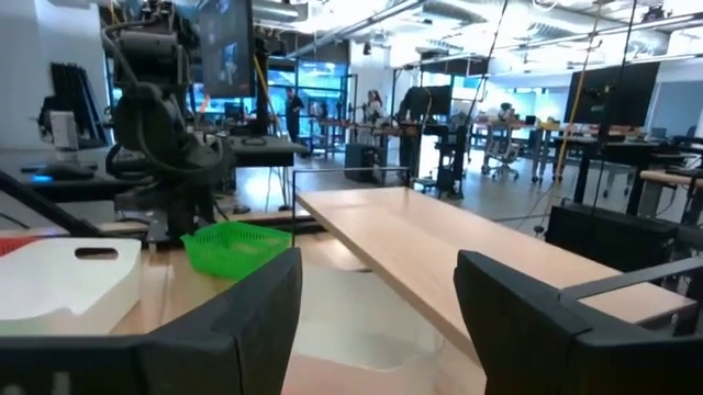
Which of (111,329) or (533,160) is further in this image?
(533,160)

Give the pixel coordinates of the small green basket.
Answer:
[234,248]

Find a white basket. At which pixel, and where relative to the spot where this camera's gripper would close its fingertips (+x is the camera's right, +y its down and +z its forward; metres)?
(66,281), offset (-0.400, 0.094, 0.376)

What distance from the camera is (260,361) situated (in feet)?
0.228

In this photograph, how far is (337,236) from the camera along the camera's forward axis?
390mm

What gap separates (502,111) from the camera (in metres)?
4.073

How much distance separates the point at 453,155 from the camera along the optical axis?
3671 millimetres

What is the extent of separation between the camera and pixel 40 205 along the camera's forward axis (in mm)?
603

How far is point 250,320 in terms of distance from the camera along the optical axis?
6.4cm

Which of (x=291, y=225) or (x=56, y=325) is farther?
(x=291, y=225)

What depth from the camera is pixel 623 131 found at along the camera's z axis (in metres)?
2.451

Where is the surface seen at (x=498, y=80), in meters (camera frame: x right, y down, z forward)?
(1.812, -1.450, 4.332)

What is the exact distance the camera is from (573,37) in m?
4.156

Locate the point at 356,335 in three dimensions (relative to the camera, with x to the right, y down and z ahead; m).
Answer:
(0.008, 0.172, 0.450)

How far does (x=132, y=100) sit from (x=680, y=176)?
2622 mm

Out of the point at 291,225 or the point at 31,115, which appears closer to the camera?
the point at 291,225

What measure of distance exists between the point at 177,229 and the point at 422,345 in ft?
1.636

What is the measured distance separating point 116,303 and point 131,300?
4.5cm

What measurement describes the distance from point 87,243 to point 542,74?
4.805 metres
